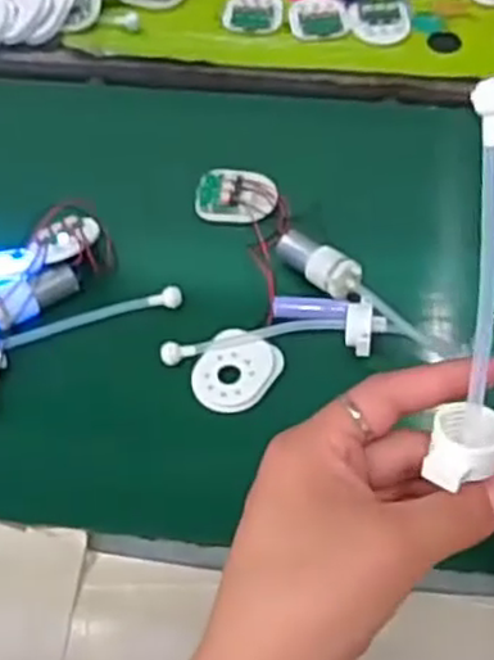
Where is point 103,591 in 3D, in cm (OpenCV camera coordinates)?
(-7.7, 14.1, 46.0)

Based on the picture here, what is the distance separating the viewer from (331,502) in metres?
0.297

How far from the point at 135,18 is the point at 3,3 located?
0.376 ft

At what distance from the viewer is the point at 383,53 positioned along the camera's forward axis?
0.729 meters

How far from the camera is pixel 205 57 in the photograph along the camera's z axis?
2.401ft

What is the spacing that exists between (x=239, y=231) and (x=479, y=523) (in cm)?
35.7

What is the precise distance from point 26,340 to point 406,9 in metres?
0.441

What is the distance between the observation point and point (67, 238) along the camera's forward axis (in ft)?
1.956

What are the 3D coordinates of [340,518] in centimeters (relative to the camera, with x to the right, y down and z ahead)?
(3.2, 6.5, 29.2)

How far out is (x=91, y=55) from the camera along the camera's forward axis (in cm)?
74.0

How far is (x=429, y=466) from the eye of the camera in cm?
30.9

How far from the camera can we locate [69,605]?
45.7 cm

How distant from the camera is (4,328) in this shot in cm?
56.3

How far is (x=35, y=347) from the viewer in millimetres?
570

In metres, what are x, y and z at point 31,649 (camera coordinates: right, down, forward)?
(-0.113, 0.167, 0.447)
